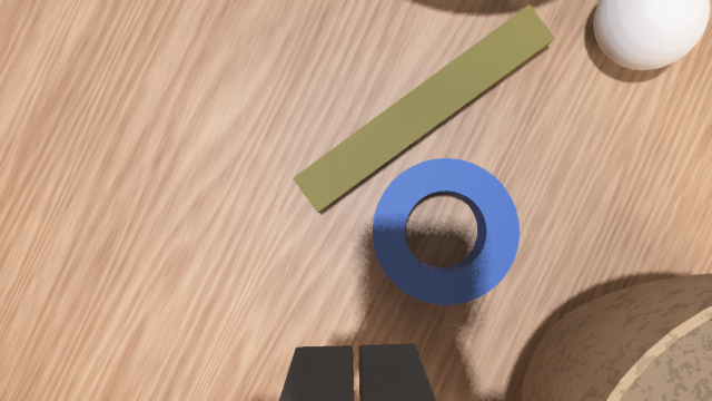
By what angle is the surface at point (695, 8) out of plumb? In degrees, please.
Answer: 65 degrees
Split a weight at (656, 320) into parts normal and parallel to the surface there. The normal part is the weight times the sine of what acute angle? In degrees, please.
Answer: 2 degrees
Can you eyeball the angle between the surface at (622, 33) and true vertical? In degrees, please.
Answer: 27 degrees
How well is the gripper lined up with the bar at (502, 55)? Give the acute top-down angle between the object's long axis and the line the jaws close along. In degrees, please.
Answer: 35 degrees
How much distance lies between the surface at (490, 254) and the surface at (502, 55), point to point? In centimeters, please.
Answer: 8.2 cm
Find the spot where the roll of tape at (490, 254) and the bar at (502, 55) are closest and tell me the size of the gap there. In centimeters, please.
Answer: 0.7 cm
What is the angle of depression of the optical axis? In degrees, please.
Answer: 87 degrees
